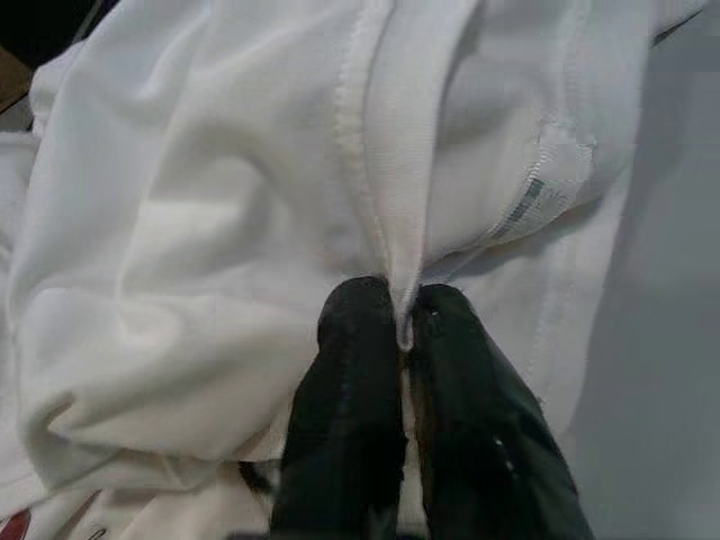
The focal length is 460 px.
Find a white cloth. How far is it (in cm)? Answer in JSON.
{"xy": [243, 156], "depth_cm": 9.7}
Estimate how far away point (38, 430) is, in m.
0.091
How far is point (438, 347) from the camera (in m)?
0.072
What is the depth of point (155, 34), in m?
0.129
